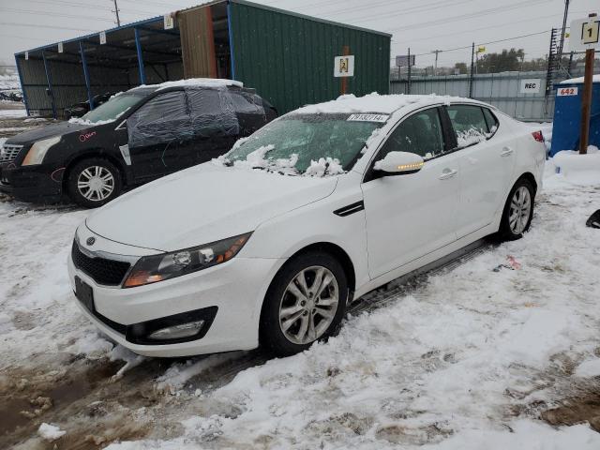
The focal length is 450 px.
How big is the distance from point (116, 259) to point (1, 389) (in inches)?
43.7

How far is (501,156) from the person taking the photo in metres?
4.25

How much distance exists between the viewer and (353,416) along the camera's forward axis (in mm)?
2340

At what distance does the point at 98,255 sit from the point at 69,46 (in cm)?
2183

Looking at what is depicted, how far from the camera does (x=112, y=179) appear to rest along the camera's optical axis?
664 centimetres

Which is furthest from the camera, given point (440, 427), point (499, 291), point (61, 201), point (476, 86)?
point (476, 86)

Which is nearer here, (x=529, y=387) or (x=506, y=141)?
(x=529, y=387)

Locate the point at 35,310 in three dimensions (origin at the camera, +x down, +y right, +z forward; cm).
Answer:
(70, -216, 369)

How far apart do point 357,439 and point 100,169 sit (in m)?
5.68

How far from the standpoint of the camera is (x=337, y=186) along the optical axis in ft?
9.82

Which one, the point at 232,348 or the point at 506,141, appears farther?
the point at 506,141

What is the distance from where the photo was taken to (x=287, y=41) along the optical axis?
12.5 metres

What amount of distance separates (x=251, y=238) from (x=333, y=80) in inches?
504

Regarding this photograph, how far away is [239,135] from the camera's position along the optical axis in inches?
293

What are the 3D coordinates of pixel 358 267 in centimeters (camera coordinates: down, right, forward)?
(29, 40, 308)

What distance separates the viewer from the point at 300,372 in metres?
2.69

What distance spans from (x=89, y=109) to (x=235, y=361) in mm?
19478

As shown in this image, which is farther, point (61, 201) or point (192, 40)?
point (192, 40)

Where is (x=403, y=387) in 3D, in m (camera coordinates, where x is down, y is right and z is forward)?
(0.91, 0.58, 2.54)

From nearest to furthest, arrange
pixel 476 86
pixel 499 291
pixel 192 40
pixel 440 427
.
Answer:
pixel 440 427, pixel 499 291, pixel 192 40, pixel 476 86

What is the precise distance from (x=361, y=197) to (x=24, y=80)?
2627 centimetres

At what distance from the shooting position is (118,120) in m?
6.59

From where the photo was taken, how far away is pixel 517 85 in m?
16.7
